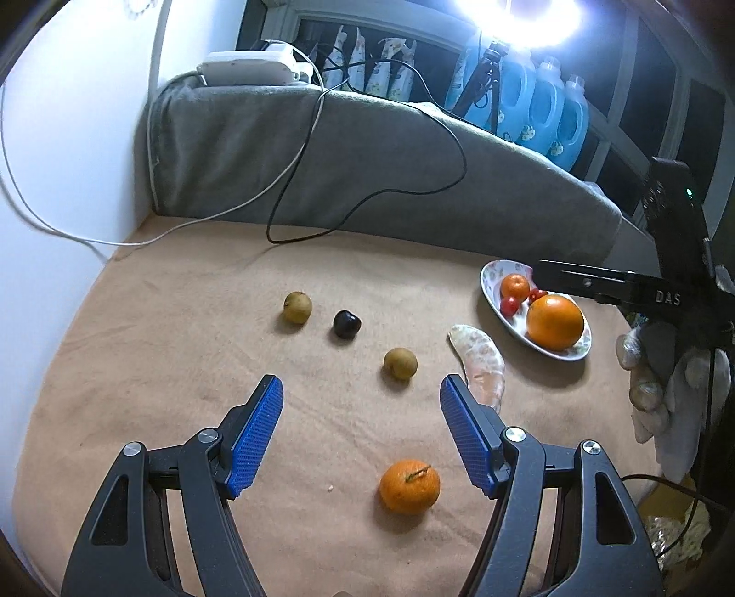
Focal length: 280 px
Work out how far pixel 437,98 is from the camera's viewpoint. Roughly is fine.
That's 25 in.

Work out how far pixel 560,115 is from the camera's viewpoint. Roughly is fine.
That's 17 in.

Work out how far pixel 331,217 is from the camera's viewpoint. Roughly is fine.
That's 15 in.

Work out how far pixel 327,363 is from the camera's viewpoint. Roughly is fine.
That's 9 in.

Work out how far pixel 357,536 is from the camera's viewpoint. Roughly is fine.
That's 5 in.

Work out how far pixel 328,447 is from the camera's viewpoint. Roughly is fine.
That's 7 in.

